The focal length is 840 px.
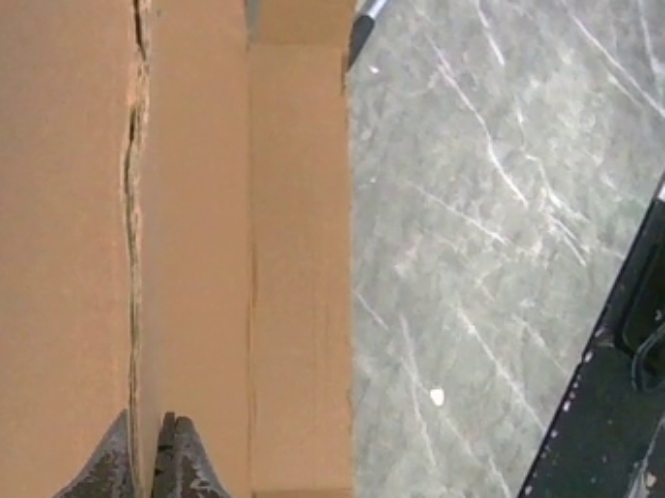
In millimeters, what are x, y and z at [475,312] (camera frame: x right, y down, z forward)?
(88, 41, 546)

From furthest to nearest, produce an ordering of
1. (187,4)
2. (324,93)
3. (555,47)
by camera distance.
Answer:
(555,47)
(324,93)
(187,4)

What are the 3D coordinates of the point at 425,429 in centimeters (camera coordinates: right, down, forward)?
(5.4, 10.8, 50.7)

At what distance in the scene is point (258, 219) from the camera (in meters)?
0.47

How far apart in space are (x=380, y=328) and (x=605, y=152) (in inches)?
8.83

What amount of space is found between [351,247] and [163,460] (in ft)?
1.38

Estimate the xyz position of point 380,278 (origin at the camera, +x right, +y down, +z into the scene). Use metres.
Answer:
(0.028, 0.019, 0.529)

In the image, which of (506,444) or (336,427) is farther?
(506,444)

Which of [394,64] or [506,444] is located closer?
[506,444]

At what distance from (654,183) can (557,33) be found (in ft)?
0.41

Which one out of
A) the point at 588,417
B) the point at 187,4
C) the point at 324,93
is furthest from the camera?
the point at 588,417

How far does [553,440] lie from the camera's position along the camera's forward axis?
21.09 inches

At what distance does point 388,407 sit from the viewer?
50.2 cm

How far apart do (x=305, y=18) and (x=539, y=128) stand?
205 mm

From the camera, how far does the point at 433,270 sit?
21.42 inches

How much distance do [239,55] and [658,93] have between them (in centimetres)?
34.0

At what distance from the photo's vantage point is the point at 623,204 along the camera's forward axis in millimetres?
620

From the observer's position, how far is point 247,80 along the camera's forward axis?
48.1cm

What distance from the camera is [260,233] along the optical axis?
0.47m

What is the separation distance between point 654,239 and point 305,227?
0.27 m

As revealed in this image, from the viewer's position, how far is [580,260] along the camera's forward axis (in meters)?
0.59

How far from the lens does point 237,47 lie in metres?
0.48
